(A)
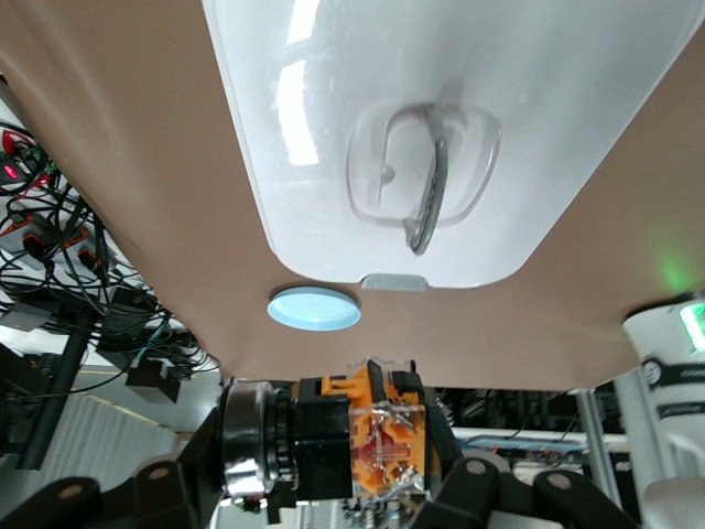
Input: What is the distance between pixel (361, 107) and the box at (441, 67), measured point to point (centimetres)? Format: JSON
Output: {"estimate_cm": 4.9}
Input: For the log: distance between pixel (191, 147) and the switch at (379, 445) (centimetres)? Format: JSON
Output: {"estimate_cm": 44.8}
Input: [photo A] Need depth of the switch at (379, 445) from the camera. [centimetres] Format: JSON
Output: {"estimate_cm": 13.4}
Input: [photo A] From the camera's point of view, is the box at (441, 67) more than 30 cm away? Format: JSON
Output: {"estimate": false}
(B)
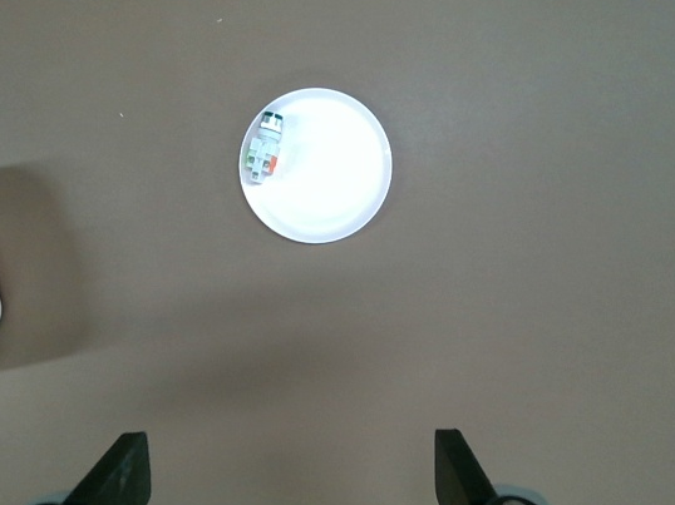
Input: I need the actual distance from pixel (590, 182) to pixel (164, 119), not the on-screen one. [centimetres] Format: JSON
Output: {"estimate_cm": 53.3}
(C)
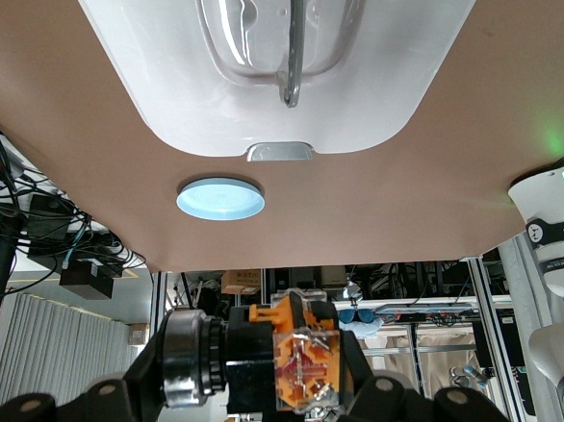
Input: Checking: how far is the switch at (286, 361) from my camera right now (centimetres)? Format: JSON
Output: {"estimate_cm": 13.3}
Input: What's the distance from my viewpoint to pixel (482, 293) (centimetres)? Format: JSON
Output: {"estimate_cm": 144.2}
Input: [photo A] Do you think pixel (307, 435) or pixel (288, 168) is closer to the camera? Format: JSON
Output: {"estimate": "pixel (307, 435)"}
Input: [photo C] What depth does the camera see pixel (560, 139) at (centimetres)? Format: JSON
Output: {"estimate_cm": 64.7}
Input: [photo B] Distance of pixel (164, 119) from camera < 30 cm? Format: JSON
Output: {"estimate": false}
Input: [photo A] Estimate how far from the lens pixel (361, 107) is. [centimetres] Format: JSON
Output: {"estimate_cm": 24.7}
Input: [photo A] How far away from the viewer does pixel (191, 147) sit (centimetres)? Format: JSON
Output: {"estimate_cm": 48.7}
